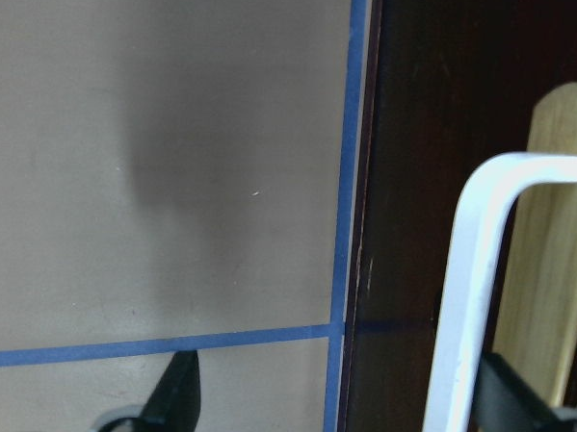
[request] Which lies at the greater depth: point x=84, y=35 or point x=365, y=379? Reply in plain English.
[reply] Point x=365, y=379 sits farther back.
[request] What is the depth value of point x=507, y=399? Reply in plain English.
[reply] Estimated at 11.6 centimetres.
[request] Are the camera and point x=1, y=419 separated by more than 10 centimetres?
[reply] yes
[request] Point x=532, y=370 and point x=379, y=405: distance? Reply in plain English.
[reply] 16.9 centimetres or so.
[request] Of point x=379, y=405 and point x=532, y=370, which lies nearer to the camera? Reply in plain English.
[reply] Going with point x=532, y=370.
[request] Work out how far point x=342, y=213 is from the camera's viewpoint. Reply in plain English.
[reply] Somewhere near 29.7 centimetres.
